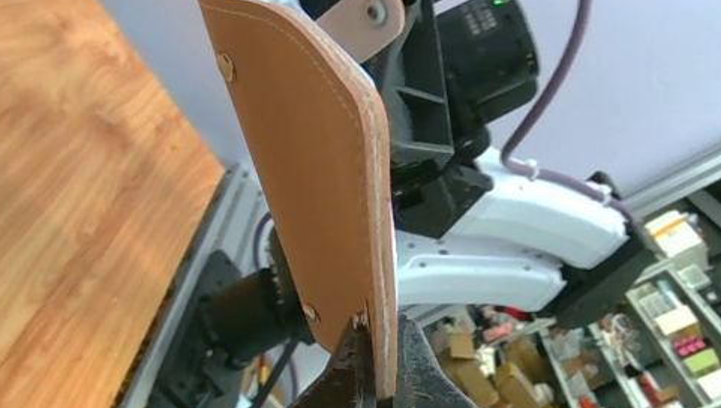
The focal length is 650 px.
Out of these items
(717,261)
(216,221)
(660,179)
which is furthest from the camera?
(717,261)

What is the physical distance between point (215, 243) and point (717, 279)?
16.582 ft

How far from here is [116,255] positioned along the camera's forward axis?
47.7cm

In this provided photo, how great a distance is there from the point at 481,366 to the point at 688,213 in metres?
2.252

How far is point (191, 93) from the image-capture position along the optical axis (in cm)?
76.3

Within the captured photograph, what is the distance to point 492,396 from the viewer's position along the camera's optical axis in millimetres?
4273

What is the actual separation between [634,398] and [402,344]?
4.657 meters

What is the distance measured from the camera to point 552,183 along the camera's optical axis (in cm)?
50.6

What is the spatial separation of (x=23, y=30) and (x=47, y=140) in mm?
107

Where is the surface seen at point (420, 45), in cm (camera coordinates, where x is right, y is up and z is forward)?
(2.7, 6.9, 29.2)

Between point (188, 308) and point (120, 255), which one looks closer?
point (120, 255)

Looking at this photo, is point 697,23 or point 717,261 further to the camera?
point 717,261

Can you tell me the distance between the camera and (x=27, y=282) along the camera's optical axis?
0.383 metres

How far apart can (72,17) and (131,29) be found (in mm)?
130

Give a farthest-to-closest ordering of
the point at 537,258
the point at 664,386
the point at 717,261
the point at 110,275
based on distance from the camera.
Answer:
the point at 717,261
the point at 664,386
the point at 537,258
the point at 110,275

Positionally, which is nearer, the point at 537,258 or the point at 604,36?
the point at 537,258

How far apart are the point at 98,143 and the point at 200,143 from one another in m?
0.196

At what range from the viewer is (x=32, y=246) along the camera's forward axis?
1.322ft

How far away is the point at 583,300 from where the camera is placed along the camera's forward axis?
56.8cm

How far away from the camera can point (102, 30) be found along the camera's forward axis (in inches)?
25.73

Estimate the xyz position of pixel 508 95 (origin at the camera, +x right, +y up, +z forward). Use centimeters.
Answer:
(8.9, 6.4, 39.0)

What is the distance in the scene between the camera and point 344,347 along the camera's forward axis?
0.118 m

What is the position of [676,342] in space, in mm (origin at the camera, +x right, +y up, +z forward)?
(2241, -981, 4405)
